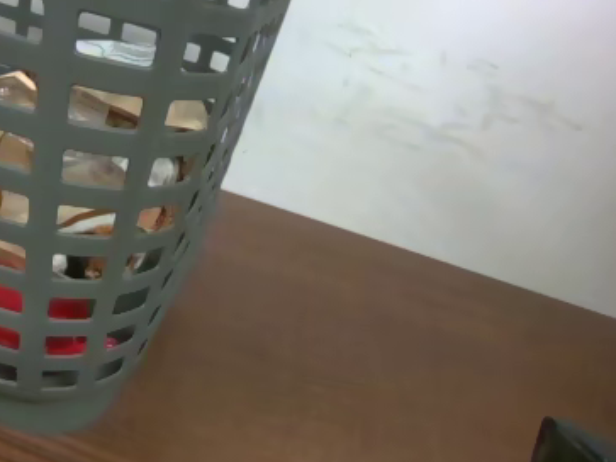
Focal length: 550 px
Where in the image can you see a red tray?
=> I don't see a red tray.
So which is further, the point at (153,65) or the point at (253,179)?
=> The point at (253,179)
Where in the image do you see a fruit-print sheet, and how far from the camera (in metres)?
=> No fruit-print sheet in view, so I can't say.
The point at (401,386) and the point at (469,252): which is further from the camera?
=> The point at (469,252)
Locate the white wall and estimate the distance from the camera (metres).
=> (511,143), 0.589 metres
